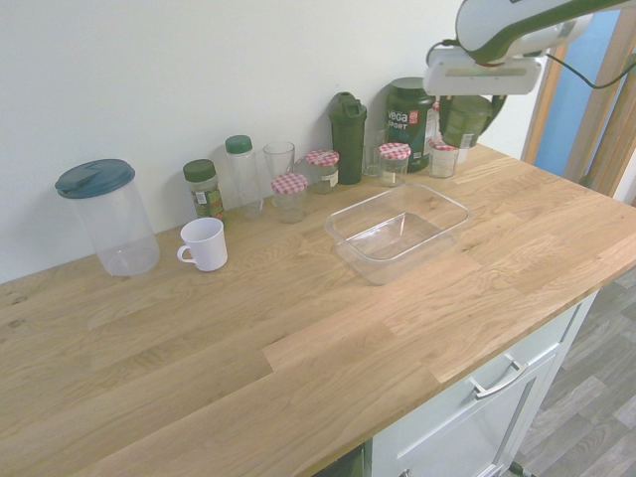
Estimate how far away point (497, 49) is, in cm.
49.5
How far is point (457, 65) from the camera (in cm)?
66.6
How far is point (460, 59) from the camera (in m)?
0.658
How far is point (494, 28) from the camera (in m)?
0.480
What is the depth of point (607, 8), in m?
0.385
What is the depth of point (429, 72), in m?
0.679
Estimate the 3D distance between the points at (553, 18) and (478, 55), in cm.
10.8
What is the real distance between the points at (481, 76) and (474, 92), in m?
0.033
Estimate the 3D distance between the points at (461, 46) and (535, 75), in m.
0.231
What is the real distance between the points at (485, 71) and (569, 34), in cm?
16.6
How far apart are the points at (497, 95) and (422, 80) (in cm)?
14.4
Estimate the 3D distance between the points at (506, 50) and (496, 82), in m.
0.207
